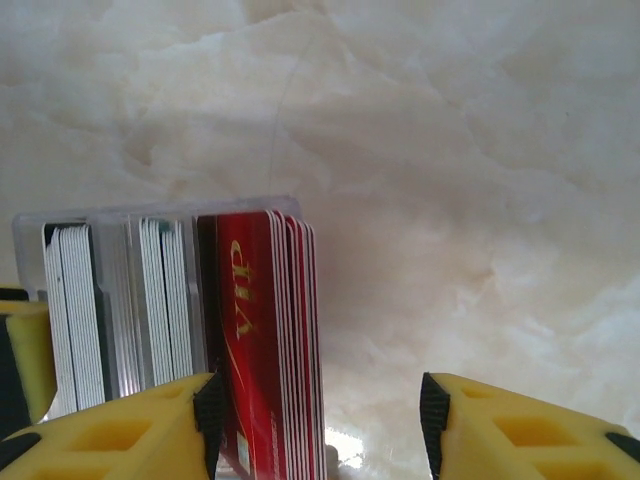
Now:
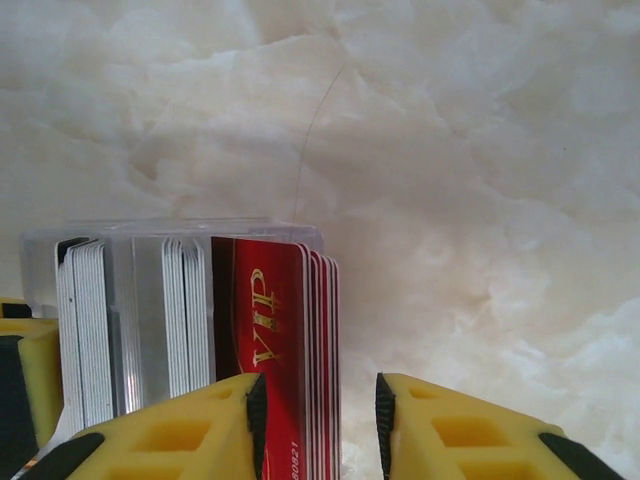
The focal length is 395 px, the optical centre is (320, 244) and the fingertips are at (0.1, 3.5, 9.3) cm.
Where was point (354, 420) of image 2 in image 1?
[357, 403]
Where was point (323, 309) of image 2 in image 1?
[300, 276]
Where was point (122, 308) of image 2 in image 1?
[111, 288]
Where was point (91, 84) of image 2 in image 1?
[84, 74]
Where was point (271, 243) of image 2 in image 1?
[246, 213]
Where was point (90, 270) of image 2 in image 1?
[76, 249]
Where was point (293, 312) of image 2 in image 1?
[267, 281]
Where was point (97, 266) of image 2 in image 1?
[83, 245]
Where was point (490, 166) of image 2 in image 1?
[488, 136]
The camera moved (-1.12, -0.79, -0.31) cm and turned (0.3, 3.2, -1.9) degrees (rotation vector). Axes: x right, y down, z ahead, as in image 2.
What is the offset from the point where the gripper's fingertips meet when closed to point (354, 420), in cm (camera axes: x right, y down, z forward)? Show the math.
Same point in image 1: (357, 403)
Lens distortion: small
Without the rotation = (357, 403) rotated by (-0.3, -3.2, 1.9) degrees = (330, 406)
Parallax in x = 330 - 354 = -24 px
Pixels from centre = 330 - 320 = 10 px
Depth = (focal length * move right - pixels from centre * move ahead) / parallax = (395 * (-1.12) - 10 * (-0.31)) / (-24) = (-442.4 - (-3.1)) / (-24) = -439.3 / (-24) = 18.3 cm
Right of the camera = (x - centre x) * depth / focal length = (354 - 320) * 18.3 / 395 = 1.6 cm
Down from the camera = (y - centre y) * depth / focal length = (420 - 244) * 18.3 / 395 = 8.2 cm
Offset = (right, down, depth) - fingertips = (1.6, 8.2, 18.3) - (0.1, 3.5, 9.3) = (1.5, 4.7, 9.0) cm
Is that point where the fingertips would close? no
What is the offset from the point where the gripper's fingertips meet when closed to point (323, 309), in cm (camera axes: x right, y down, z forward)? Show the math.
Same point in image 1: (300, 276)
Lens distortion: small
Without the rotation = (300, 276) rotated by (-0.3, -3.2, 1.9) degrees = (277, 277)
Parallax in x = 277 - 323 = -46 px
Pixels from centre = 277 - 320 = -43 px
Depth = (focal length * move right - pixels from centre * move ahead) / parallax = (395 * (-1.12) - (-43) * (-0.31)) / (-46) = (-442.4 - 13.33) / (-46) = -455.73 / (-46) = 9.9 cm
Right of the camera = (x - centre x) * depth / focal length = (323 - 320) * 9.9 / 395 = 0.1 cm
Down from the camera = (y - centre y) * depth / focal length = (309 - 244) * 9.9 / 395 = 1.6 cm
Offset = (right, down, depth) - fingertips = (0.1, 1.6, 9.9) - (0.1, 3.5, 9.3) = (0.0, -1.9, 0.6) cm
Is that point where the fingertips would close? maybe
